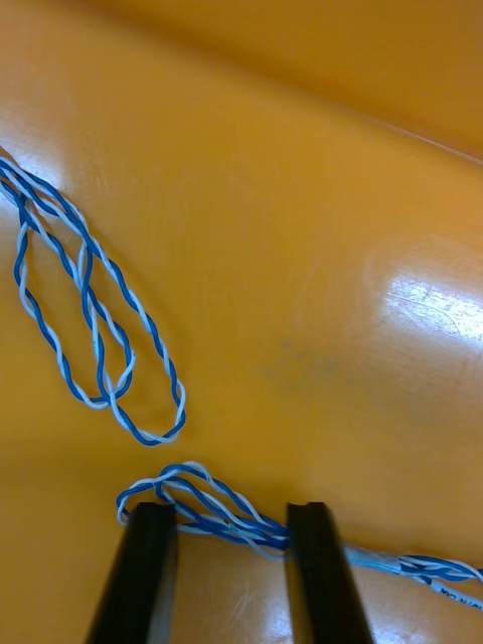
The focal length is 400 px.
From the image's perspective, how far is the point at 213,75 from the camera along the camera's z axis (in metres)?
0.09

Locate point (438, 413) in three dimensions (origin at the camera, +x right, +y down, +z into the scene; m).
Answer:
(0.056, 0.025, 0.107)

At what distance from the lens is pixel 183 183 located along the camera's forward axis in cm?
9.5

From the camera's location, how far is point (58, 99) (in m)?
0.09

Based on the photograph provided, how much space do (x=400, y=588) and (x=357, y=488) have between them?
35 millimetres

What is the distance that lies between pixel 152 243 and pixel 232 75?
0.144 feet

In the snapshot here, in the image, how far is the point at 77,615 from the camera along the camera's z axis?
4.15 inches

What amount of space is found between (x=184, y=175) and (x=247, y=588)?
11.0 centimetres

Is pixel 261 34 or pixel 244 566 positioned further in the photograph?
pixel 244 566

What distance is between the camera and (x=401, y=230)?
101 mm

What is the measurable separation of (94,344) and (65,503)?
0.04 m

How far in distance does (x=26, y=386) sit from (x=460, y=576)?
0.13 meters

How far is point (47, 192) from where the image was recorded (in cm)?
9.0

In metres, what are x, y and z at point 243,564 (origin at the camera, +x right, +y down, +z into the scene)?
(0.003, 0.066, 0.107)

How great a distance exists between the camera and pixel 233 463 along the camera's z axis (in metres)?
0.10

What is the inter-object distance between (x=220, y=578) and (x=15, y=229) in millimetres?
104

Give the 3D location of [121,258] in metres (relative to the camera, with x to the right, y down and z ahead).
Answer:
(-0.027, -0.015, 0.095)

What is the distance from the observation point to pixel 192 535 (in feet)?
0.34

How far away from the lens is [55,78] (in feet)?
0.29
